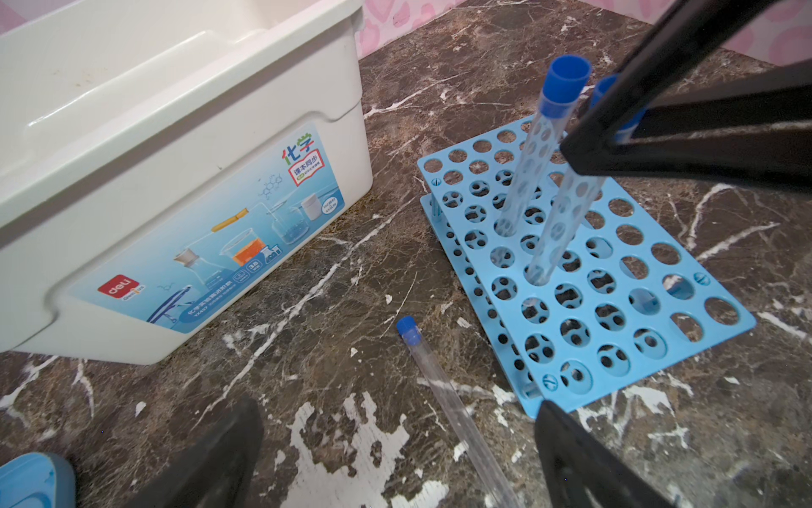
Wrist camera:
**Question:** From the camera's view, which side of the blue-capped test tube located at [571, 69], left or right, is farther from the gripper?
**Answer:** right

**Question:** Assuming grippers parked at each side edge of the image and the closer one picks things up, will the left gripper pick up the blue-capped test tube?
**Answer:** no

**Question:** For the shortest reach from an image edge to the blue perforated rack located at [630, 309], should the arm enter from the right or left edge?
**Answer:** right

